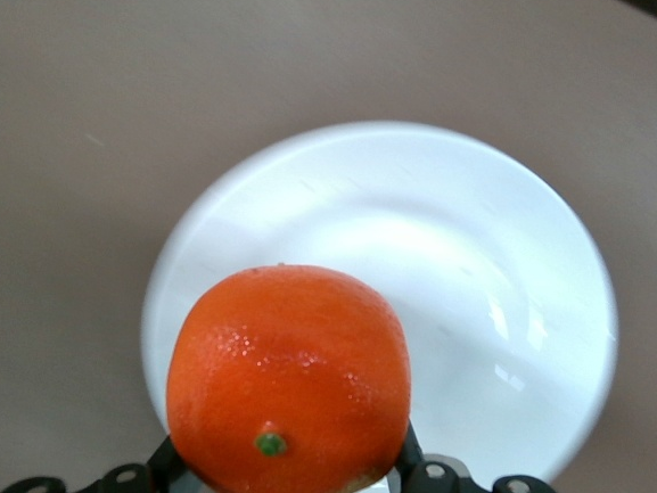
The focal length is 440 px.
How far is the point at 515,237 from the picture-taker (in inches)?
7.86

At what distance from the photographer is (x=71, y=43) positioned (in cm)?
20.9

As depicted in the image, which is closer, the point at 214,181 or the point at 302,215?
the point at 302,215

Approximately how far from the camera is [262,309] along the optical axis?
120 mm

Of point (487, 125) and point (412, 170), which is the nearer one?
point (412, 170)

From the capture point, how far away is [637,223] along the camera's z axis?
233 millimetres

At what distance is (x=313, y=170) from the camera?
192 mm

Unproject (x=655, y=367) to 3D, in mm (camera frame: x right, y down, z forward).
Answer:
(191, 71, 255)

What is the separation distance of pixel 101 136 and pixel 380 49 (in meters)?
0.143

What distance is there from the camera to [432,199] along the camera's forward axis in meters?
0.199

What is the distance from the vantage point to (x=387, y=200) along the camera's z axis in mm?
200

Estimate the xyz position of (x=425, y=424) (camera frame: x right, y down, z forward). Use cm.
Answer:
(5.0, 9.3, 22.7)

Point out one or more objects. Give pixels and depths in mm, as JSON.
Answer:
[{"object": "white round plate", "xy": [468, 269], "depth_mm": 210}, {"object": "orange", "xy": [285, 381], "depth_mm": 113}]

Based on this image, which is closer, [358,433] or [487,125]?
[358,433]

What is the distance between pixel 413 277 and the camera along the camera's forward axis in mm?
213

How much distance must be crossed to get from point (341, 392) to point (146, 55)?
185mm

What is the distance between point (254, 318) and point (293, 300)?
12 millimetres

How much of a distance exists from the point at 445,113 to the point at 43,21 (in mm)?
195
